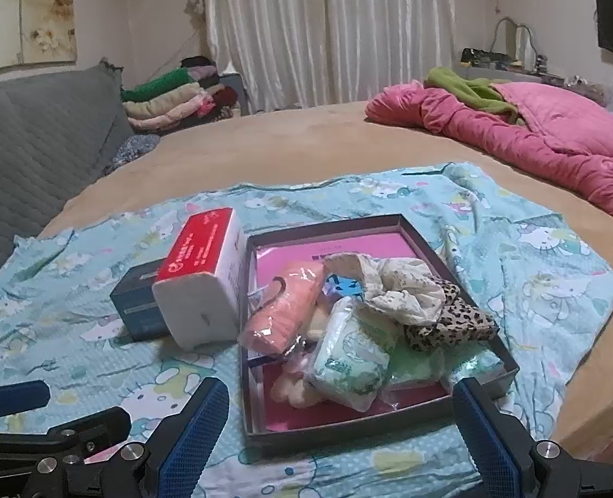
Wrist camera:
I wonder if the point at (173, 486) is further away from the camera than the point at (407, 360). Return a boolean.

false

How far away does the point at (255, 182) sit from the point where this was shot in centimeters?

75.5cm

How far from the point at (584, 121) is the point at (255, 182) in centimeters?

93.1cm

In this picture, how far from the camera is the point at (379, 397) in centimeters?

22.4cm

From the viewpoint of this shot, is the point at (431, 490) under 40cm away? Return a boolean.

true

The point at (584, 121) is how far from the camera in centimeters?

66.4cm

